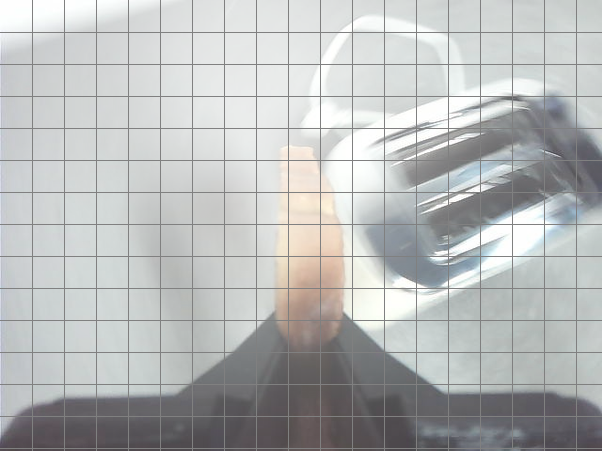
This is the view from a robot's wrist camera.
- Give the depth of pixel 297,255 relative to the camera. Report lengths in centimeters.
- Approx. 10.0 cm
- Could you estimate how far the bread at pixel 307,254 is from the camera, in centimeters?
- Approx. 10.0 cm
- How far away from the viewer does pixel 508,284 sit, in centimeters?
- Approx. 52.1 cm
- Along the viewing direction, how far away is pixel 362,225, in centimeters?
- Approx. 33.2 cm
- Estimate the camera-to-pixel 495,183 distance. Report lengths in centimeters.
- Approx. 35.5 cm
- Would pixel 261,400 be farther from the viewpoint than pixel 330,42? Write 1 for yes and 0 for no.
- 0
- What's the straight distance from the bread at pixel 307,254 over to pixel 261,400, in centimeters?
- Approx. 3.3 cm
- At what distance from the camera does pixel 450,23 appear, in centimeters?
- Approx. 68.5 cm
